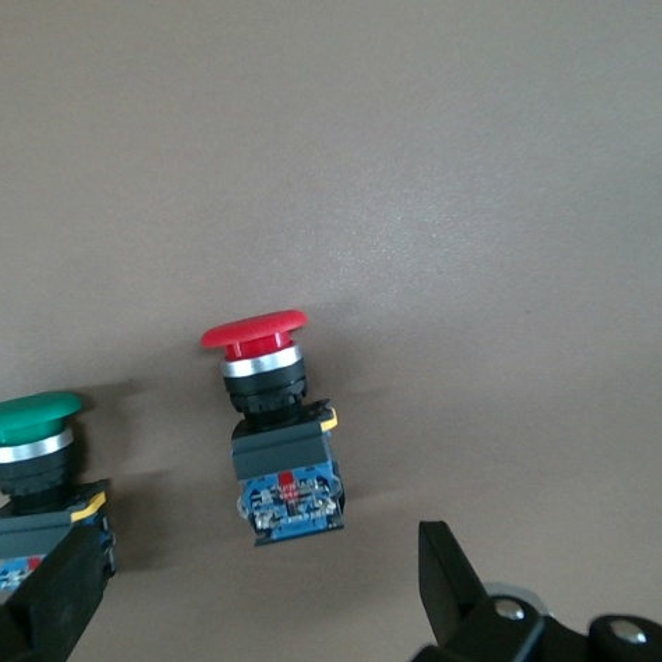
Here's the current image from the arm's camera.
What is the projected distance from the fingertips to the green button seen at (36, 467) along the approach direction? It's 1.3in.
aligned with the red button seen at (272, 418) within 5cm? yes
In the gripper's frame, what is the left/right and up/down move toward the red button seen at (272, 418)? Shift 0.1in right and 1.0in up.
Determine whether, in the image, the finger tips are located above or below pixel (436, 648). The finger tips appear above pixel (436, 648) in the image.
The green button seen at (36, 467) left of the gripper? yes
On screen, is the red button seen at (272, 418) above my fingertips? Yes.
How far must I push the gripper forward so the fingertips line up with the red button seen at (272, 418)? 1.5in.
